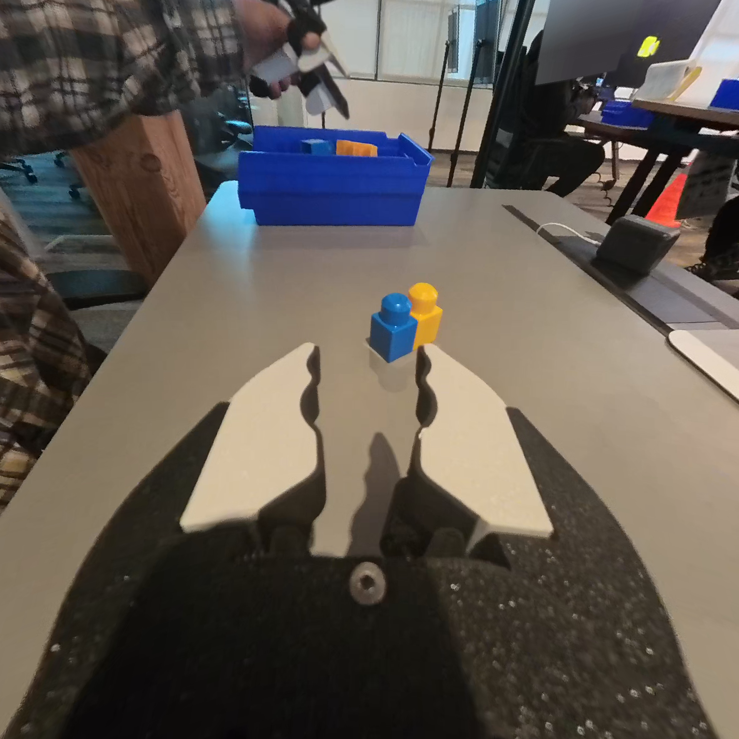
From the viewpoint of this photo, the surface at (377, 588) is 5.1 cm away.
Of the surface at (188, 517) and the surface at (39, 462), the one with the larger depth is the surface at (39, 462).
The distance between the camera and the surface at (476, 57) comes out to 158.5 cm.
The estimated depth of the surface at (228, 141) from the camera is 231.0 cm.
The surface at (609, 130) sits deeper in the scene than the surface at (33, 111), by 150.5 cm.
